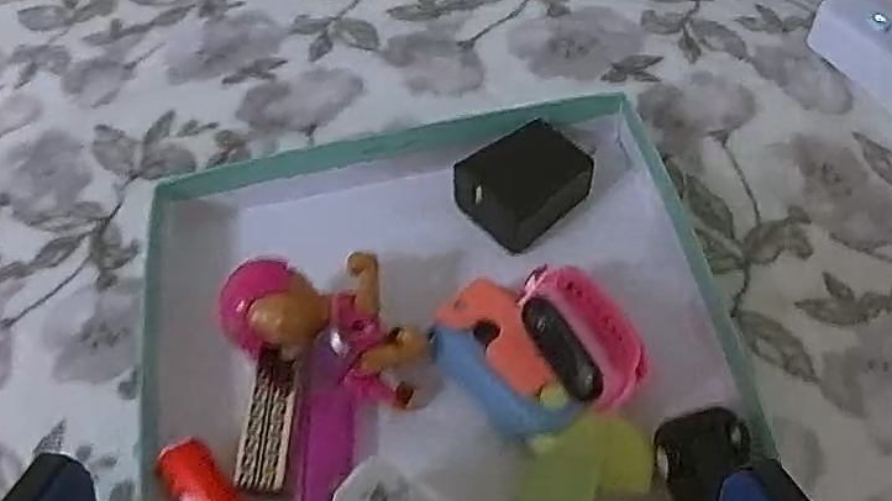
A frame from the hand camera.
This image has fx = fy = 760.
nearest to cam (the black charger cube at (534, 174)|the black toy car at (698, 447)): the black toy car
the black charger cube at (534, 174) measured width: 2.3 inches
